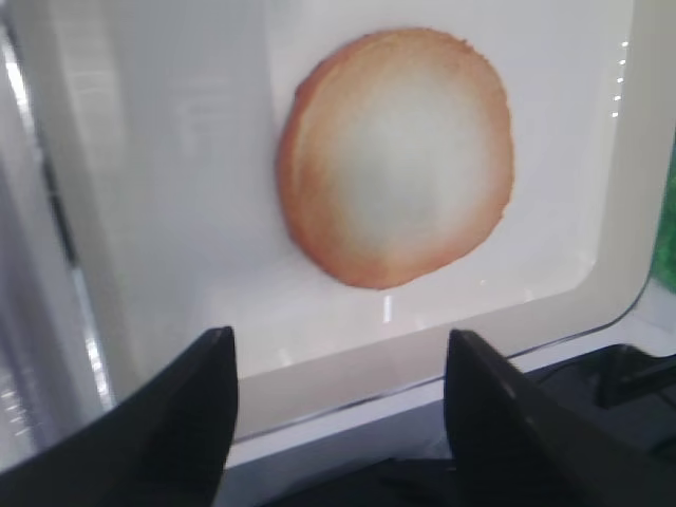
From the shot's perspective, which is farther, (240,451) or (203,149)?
(240,451)

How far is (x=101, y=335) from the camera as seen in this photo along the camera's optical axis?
0.178 m

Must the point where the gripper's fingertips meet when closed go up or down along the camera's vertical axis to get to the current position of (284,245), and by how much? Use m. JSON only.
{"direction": "up", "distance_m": 0.022}

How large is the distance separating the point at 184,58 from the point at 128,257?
2.66 inches

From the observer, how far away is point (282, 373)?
0.706 ft

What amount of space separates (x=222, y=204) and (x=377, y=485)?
16.4 centimetres

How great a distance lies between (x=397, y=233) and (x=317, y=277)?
0.037 meters

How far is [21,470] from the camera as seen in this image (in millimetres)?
66

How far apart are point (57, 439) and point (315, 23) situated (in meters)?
0.172

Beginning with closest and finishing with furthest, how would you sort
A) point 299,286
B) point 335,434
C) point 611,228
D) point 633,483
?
1. point 633,483
2. point 299,286
3. point 335,434
4. point 611,228

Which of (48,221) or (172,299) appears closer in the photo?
(48,221)

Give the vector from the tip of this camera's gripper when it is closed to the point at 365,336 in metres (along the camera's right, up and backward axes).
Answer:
(0.011, -0.019, -0.108)

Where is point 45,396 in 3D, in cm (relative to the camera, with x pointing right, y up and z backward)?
(-10.1, -5.7, -17.9)

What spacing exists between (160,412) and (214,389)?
0.066 feet

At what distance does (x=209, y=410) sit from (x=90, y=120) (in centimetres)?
10.1

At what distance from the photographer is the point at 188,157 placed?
17.3cm

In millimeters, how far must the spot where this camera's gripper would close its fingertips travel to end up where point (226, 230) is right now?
83

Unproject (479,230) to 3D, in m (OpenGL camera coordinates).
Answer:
(0.060, 0.000, -0.224)

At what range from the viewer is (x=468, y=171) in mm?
209

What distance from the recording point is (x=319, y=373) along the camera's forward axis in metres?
0.218

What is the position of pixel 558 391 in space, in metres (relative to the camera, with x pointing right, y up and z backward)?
(0.123, -0.090, -0.292)

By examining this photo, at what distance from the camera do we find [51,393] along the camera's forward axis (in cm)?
17.9

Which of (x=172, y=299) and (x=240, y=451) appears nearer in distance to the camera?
(x=172, y=299)

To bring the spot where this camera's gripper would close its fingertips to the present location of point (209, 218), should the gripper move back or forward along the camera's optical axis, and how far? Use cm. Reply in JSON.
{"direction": "forward", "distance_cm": 6.2}

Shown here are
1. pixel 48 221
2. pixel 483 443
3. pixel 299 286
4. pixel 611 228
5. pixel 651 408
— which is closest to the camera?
pixel 483 443

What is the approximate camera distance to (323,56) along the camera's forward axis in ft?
0.590

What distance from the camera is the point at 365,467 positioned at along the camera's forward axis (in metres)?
0.260
